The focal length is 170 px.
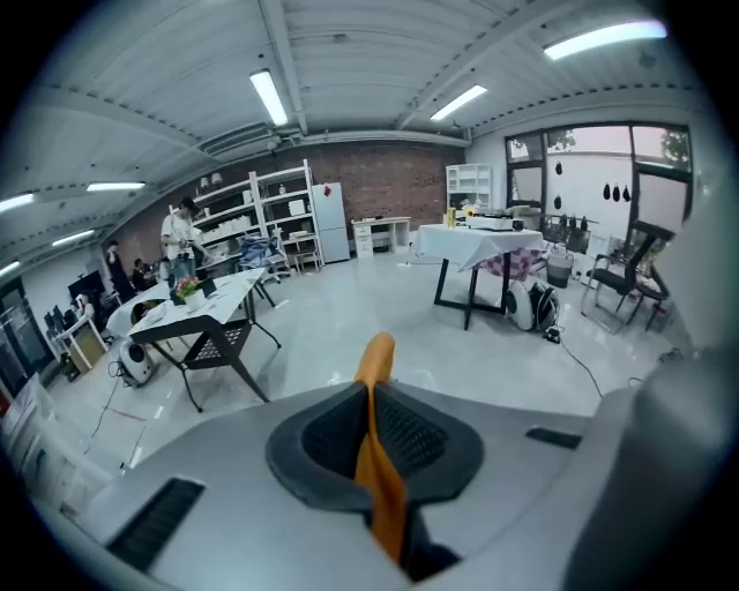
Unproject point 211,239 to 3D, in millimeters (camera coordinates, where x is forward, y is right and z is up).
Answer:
(2686, -3106, 1134)

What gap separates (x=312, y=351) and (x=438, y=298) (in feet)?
4.132

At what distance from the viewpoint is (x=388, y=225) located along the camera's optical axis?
387.8cm

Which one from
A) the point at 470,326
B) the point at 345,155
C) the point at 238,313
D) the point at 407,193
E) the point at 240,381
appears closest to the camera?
the point at 240,381

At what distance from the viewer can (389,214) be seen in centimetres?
389.9

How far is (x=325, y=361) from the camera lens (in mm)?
1170

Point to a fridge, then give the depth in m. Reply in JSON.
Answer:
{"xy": [330, 225], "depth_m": 3.213}

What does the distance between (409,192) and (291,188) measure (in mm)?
2663

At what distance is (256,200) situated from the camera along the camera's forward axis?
2.661m

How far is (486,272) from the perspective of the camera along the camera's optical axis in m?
2.331

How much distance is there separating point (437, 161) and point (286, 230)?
394.9cm

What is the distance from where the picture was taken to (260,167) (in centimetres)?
282.2

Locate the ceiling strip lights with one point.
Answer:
(267,99)

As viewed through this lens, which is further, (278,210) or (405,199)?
(405,199)

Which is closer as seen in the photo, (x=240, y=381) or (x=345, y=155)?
(x=240, y=381)

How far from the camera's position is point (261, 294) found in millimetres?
2303

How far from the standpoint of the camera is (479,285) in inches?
78.48

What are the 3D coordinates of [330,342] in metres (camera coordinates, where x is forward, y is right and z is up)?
(1.356, -0.301, -0.368)

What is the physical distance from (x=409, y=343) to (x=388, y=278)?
1.347 metres
